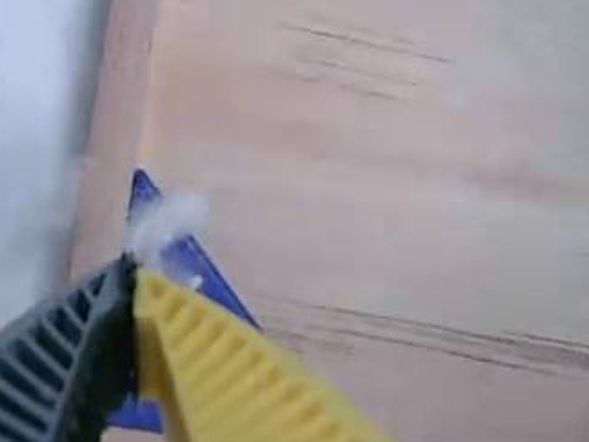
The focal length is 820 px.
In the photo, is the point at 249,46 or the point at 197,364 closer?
the point at 197,364

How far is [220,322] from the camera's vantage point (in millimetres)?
113

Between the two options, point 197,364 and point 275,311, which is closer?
point 197,364

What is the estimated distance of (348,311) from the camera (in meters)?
0.170

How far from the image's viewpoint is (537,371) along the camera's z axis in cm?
17.5

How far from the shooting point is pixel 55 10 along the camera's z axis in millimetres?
162

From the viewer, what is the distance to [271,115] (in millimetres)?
167

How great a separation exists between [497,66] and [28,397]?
119 millimetres

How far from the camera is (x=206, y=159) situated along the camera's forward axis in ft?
0.542

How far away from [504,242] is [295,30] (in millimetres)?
60

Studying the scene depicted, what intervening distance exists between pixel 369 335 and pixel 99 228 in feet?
0.191

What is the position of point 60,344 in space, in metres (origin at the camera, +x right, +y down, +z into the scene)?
(-0.030, 0.016, 0.105)

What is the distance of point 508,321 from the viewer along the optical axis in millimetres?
175

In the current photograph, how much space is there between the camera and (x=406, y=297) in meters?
0.172

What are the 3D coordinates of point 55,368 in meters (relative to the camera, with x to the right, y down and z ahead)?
(-0.029, 0.018, 0.101)

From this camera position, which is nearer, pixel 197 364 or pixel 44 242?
pixel 197 364

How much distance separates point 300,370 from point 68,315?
0.032 meters

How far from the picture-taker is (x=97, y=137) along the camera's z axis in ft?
0.531

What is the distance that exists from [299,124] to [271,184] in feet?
0.044

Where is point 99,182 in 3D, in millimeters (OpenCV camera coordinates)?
(-39, -7, 162)

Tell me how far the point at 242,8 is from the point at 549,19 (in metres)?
0.063
